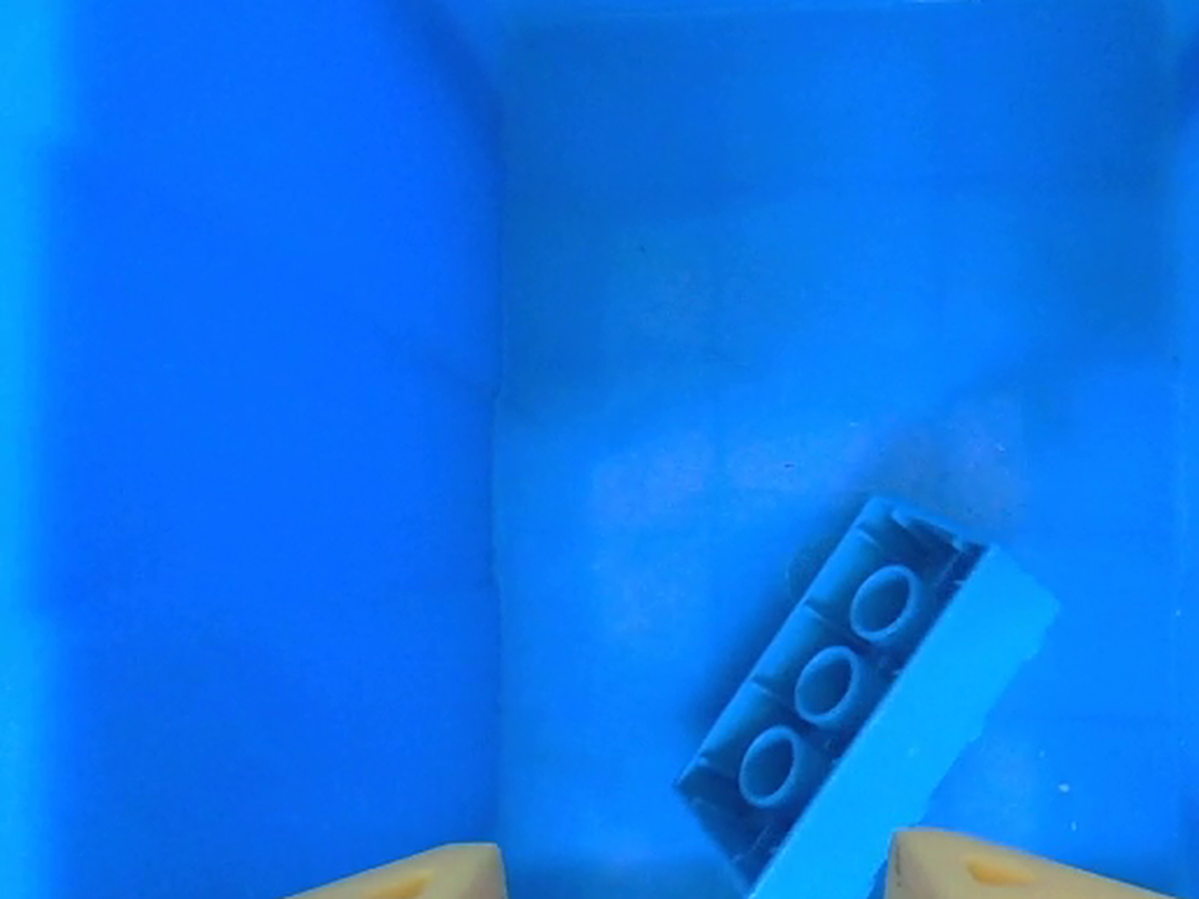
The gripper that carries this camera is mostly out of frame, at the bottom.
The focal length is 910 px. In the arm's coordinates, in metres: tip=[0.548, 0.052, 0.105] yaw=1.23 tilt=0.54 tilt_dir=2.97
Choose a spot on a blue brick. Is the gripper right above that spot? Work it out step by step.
Blue brick: at (919, 621)
Spot straight below the gripper: (729, 778)
Gap right in the image ≈ 0.030 m
Gap up in the image ≈ 0.026 m
Image right, in the arm's axes = (cos(yaw), sin(yaw)) = (cos(1.23), sin(1.23)) = (0.334, 0.942)
Image up, in the arm's axes = (-sin(yaw), cos(yaw)) = (-0.942, 0.334)
Move = gap right × image right + gap up × image up = 0.030 × (0.334, 0.942) + 0.026 × (-0.942, 0.334) = (-0.014, 0.037) m
Target = tip + move = (0.548, 0.052) + (-0.014, 0.037) = (0.534, 0.089) m
Distance to move = √((-0.014)² + 0.037²) = 0.040 m
Lined up (within 0.02 m)? 0.040 ≥ 0.02, so no
